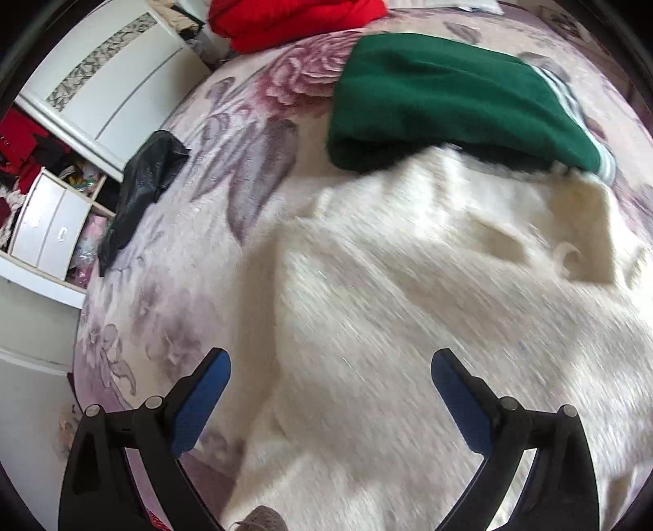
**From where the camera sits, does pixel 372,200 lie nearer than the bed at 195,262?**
yep

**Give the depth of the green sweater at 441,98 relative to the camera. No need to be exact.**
~147 millimetres

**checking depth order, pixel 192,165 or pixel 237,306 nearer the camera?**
pixel 237,306

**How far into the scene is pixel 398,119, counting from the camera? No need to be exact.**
~163 millimetres

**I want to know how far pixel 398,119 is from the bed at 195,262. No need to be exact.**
~279 millimetres

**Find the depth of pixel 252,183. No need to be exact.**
~297 millimetres

